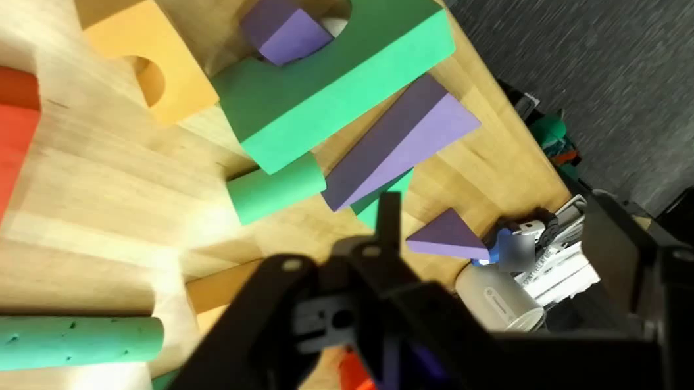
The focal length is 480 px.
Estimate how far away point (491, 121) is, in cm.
55.2
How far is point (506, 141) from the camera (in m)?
0.599
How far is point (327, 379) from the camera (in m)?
0.783
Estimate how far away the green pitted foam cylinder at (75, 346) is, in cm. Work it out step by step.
Physical size ≈ 3.7 cm
Edge pixels: (75, 317), (75, 365)
Apparent size = 365 - 317 = 48 px
Distance = focal length × physical size / apparent size = 480 × 3.7 / 48 = 37.0 cm
